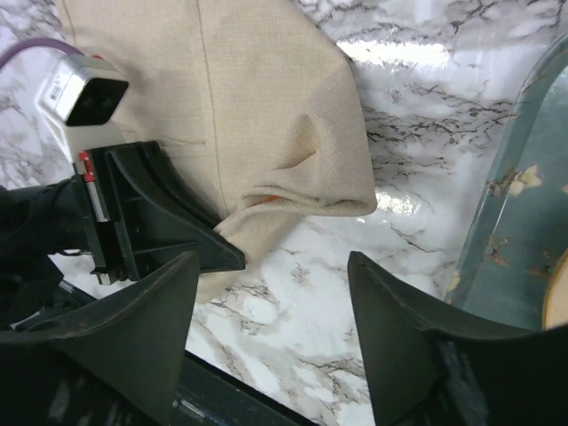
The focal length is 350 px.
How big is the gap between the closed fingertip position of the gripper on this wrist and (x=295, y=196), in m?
0.063

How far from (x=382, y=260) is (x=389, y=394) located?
5.45 inches

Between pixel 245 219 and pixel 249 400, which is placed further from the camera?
pixel 249 400

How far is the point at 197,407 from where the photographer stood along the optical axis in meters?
0.390

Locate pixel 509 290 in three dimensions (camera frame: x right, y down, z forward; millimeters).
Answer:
(122, 42, 189)

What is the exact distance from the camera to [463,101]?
178 mm

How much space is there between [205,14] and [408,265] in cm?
21.8

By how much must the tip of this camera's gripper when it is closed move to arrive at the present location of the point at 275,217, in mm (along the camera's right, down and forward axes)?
(-1, -18, 90)

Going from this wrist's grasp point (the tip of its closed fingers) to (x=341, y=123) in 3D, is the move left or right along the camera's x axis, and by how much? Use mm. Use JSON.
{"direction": "right", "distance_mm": 36}

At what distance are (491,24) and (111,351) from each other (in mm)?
201

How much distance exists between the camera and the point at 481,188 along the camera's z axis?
0.186 meters

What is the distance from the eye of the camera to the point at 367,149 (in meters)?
0.193

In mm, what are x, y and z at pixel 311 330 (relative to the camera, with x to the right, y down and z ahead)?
(20, 92, 275)

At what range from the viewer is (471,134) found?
18.1cm

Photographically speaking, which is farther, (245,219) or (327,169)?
(245,219)

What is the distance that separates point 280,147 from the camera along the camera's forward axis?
237 millimetres

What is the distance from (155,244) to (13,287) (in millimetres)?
128

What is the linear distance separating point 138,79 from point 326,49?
6.74 inches

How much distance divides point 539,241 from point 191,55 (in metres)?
0.251

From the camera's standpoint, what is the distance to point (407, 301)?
91 mm

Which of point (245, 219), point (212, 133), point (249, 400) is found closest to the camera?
point (245, 219)

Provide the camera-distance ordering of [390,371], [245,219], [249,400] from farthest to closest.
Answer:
[249,400] > [245,219] > [390,371]

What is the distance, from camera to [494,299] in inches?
7.65

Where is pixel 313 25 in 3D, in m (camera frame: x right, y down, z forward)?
(0.016, -0.112, 0.205)

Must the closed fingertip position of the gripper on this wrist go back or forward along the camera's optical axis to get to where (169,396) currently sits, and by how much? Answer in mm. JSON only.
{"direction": "back", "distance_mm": 36}

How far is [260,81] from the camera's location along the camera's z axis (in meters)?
0.233

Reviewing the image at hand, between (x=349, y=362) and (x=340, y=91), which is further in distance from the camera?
(x=349, y=362)
